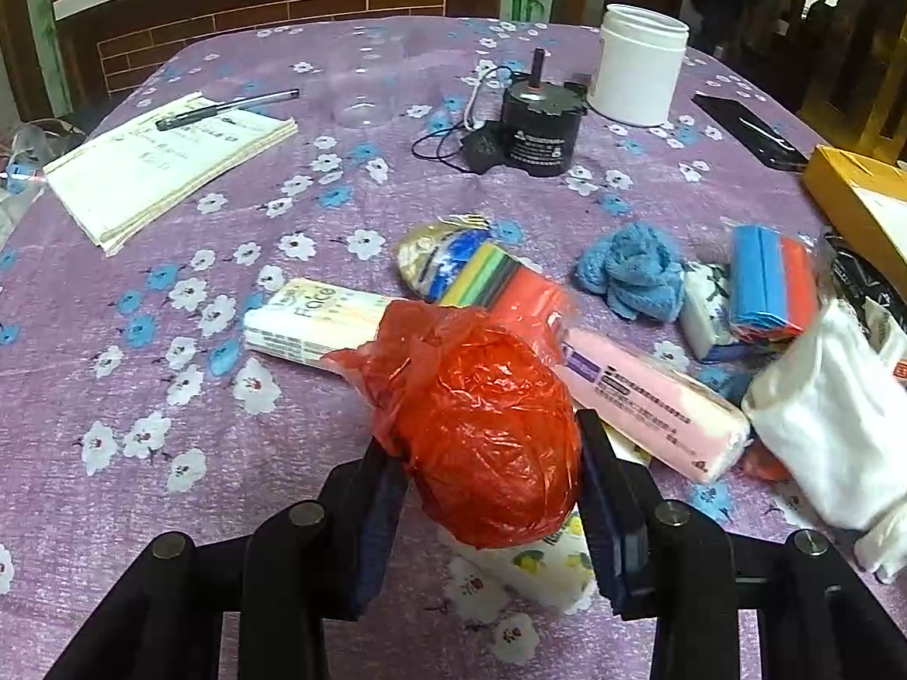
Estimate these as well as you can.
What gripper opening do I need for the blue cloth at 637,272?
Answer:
About 5.5 cm.
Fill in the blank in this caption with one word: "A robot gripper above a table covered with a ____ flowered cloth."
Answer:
Purple
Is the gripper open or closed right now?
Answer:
It is partly open, with its fingers on either side of a red plastic bundle.
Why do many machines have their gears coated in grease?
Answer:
Grease reduces friction and wear between the gear teeth as they turn.
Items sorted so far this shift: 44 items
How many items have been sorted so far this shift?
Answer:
44 items
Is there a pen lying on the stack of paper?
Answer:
Yes, a dark pen.
